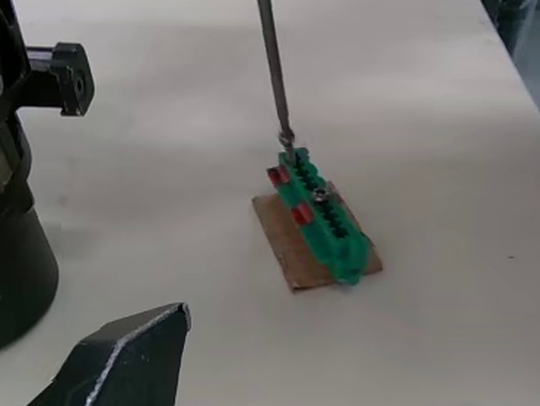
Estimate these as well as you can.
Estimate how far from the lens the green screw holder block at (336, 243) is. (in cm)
It's 15.5 centimeters away.
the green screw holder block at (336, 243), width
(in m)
0.014 meters, roughly.
